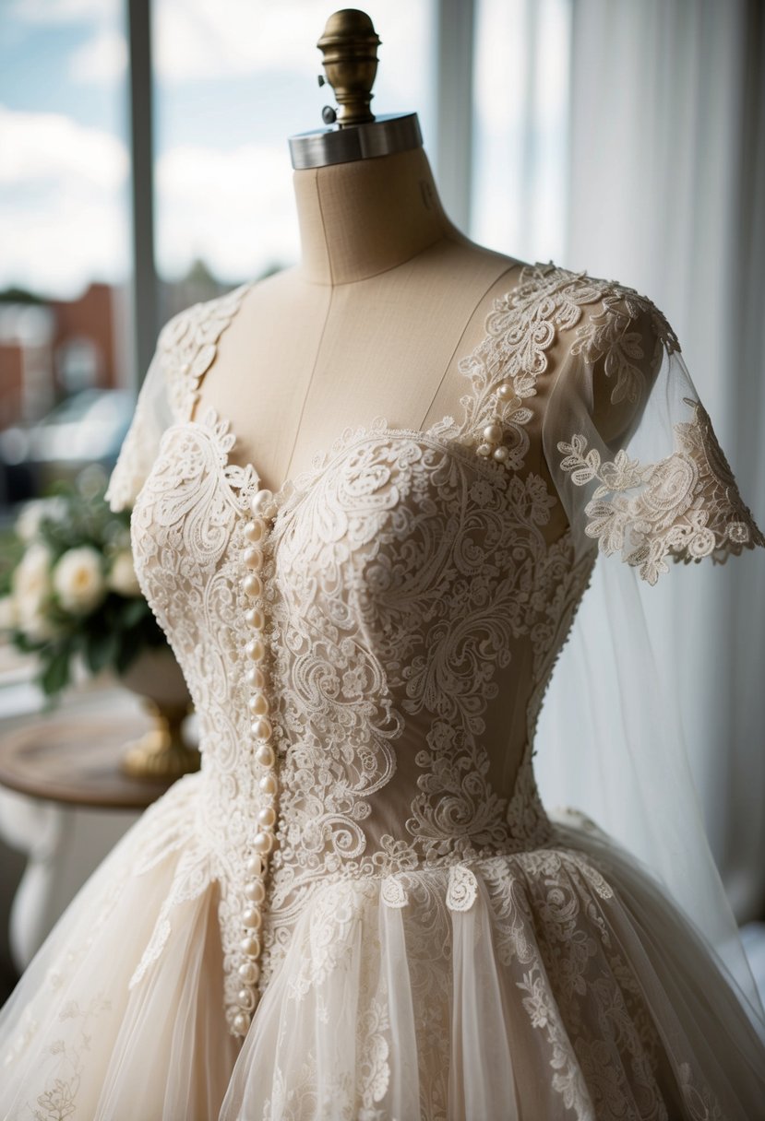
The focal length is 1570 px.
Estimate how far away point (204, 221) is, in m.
2.09
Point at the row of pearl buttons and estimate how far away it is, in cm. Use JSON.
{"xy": [263, 758], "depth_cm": 110.9}
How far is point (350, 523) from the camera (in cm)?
105.1
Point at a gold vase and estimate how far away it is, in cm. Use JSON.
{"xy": [166, 716], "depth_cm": 168.1}
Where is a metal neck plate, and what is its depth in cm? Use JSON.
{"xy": [355, 141], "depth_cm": 116.5}
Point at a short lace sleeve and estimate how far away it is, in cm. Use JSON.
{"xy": [639, 445], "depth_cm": 112.4}
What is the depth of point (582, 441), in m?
1.07
